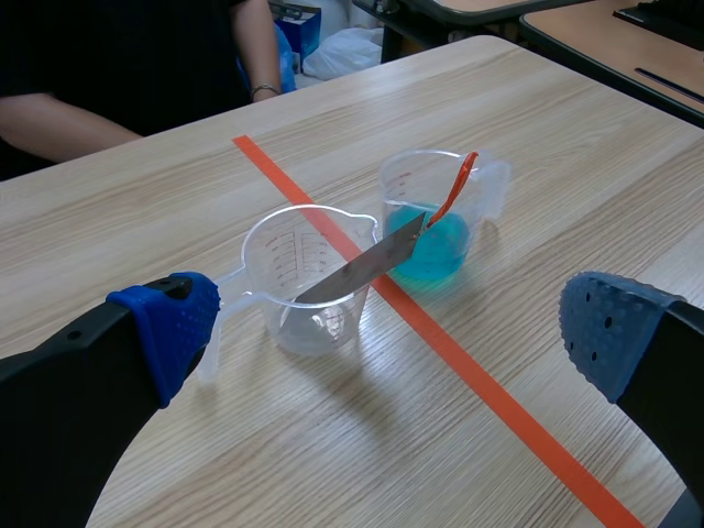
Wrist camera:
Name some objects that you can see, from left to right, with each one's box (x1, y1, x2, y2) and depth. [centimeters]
clear plastic measuring cup: [198, 205, 377, 381]; 34.6 cm
orange tape strip: [233, 136, 644, 528]; 29.1 cm
blue box: [275, 4, 321, 70]; 197.9 cm
white plastic bag: [302, 28, 383, 80]; 196.6 cm
clear plastic measuring cup: [380, 150, 510, 279]; 39.7 cm

